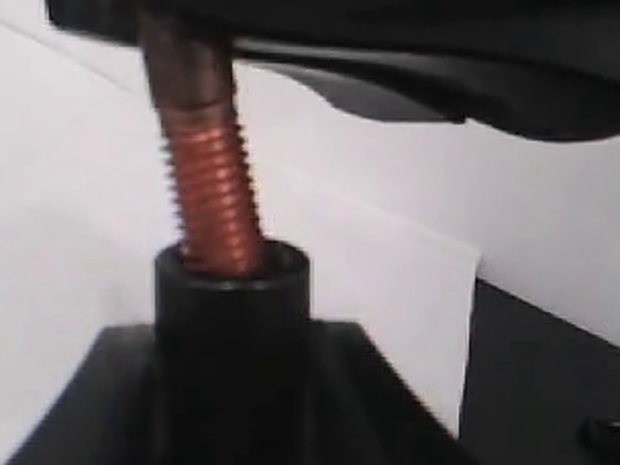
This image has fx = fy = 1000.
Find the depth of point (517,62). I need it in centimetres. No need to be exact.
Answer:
approx. 12 cm
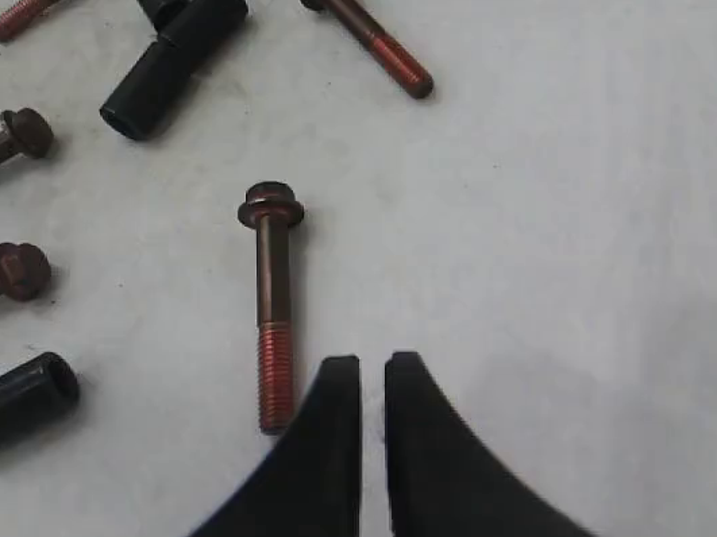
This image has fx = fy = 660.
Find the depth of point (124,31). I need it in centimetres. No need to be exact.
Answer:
approx. 25 cm
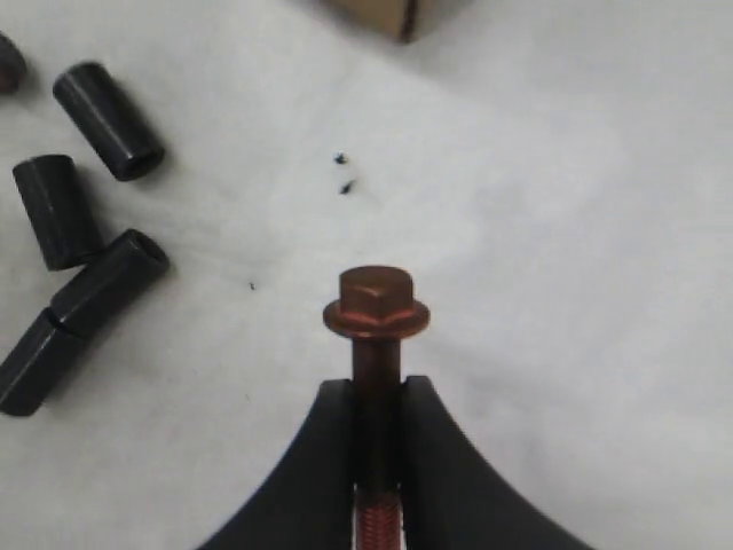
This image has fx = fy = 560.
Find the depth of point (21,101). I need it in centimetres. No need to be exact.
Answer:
approx. 13 cm
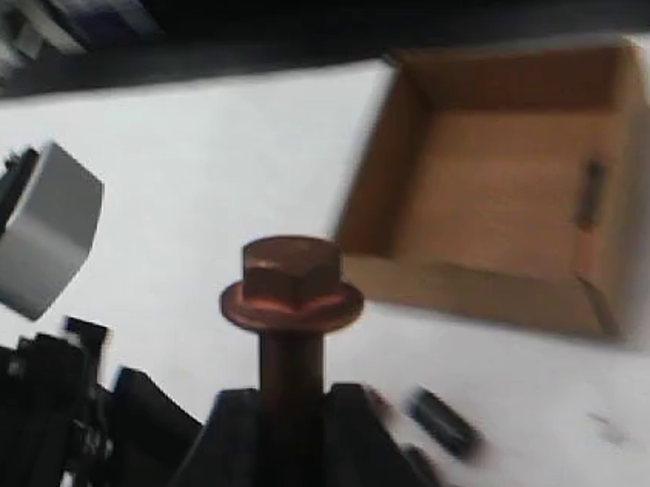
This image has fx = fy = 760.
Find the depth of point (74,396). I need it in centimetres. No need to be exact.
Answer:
approx. 23 cm
